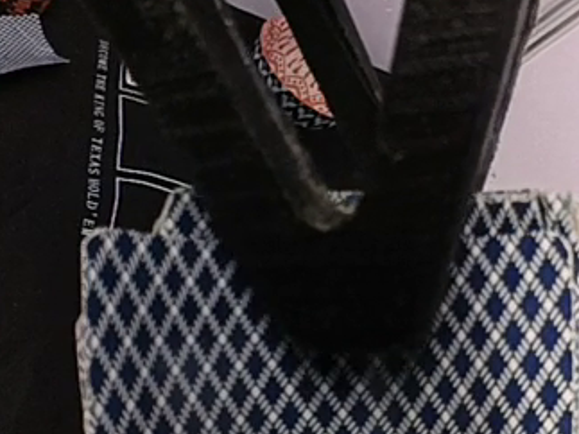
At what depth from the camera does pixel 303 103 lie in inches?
19.33

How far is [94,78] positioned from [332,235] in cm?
41.9

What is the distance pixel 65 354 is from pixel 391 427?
0.304 meters

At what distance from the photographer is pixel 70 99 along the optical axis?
408 millimetres

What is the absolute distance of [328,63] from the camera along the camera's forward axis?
0.118 m

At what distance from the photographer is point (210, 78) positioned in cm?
5.2

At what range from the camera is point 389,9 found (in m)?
0.668

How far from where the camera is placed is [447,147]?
4.8cm

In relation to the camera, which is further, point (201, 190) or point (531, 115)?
point (531, 115)

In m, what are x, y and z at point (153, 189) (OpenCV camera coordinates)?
(-0.095, -0.019, 0.417)

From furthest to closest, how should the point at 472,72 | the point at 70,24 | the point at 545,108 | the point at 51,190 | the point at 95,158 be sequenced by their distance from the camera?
the point at 545,108 → the point at 70,24 → the point at 95,158 → the point at 51,190 → the point at 472,72

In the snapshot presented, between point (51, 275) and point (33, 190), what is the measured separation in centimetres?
5.6

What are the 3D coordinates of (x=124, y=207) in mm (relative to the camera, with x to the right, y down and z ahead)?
(-109, -7, 396)

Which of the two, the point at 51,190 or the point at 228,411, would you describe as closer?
the point at 228,411

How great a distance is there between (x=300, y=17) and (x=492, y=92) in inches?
3.16

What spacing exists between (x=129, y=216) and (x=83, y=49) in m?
0.143

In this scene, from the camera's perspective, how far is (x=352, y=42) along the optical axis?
11.8 cm

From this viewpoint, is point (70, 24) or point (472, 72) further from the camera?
point (70, 24)

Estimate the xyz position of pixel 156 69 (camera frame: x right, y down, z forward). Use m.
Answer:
(-0.012, -0.013, 0.054)

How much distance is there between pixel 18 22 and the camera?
1.328 feet

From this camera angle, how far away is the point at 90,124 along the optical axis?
410mm

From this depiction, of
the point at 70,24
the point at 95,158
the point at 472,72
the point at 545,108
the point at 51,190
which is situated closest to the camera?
the point at 472,72

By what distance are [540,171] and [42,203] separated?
0.528 m
